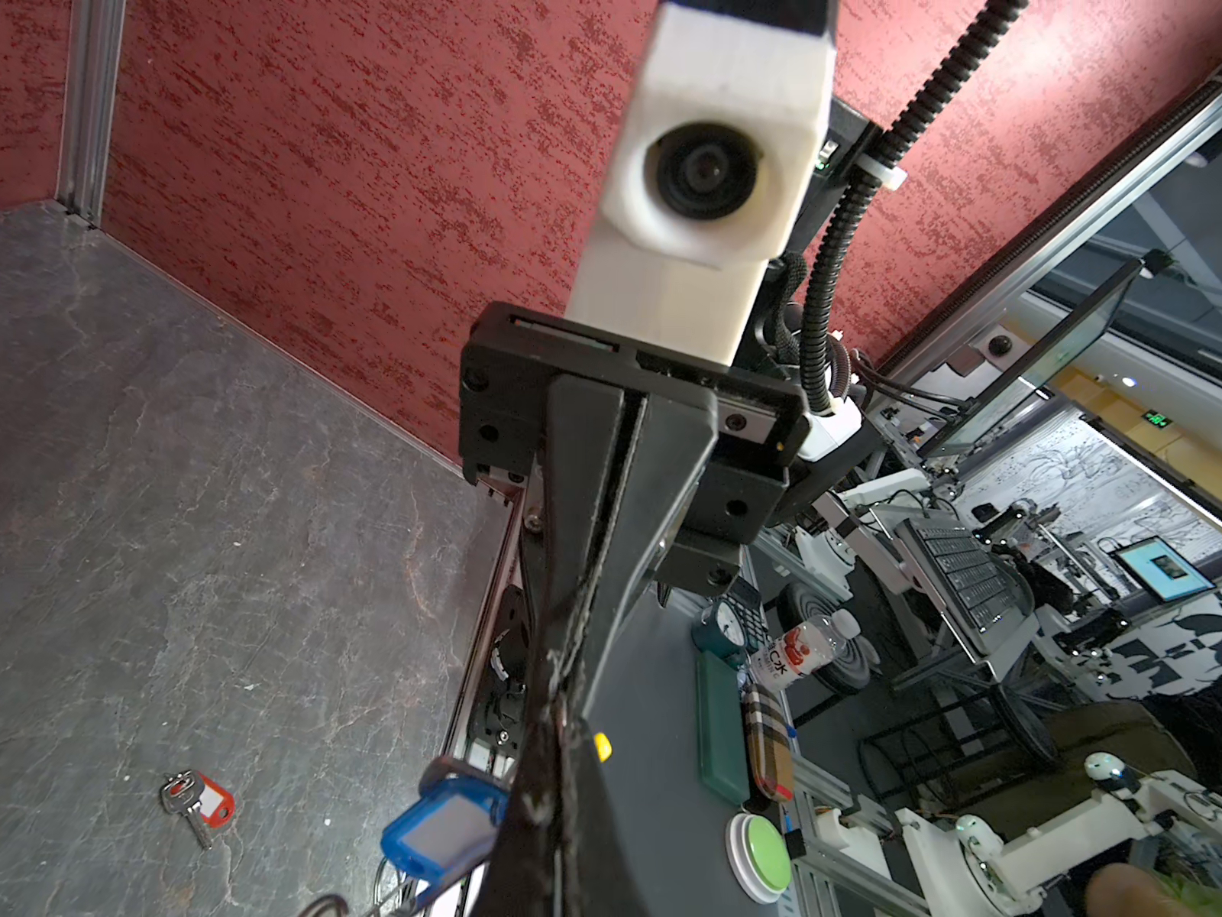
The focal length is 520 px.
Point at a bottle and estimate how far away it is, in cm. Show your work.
Position in the image: (819, 638)
Edge pixels: (756, 682), (852, 616)
Size in pixels = √((852 − 756)² + (682 − 616)²) = 116 px
True size ≈ 18.1 cm
Distance = focal length × true size / size in pixels = 520 × 18.1 / 116 = 81.1 cm
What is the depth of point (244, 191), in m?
0.69
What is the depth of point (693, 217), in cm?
9.8
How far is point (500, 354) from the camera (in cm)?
14.1
